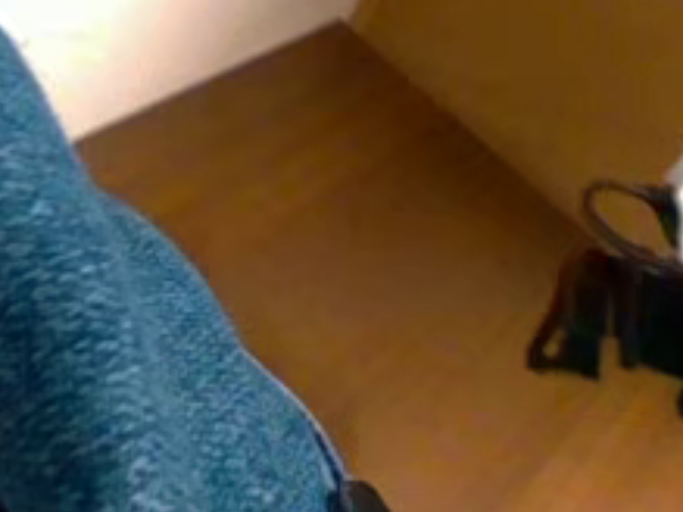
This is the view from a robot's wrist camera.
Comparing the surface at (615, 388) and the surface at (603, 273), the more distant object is the surface at (615, 388).
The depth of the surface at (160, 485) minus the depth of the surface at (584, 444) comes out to -73 cm.
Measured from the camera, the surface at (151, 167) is 79 cm away.
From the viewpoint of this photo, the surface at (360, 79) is 98 cm away.
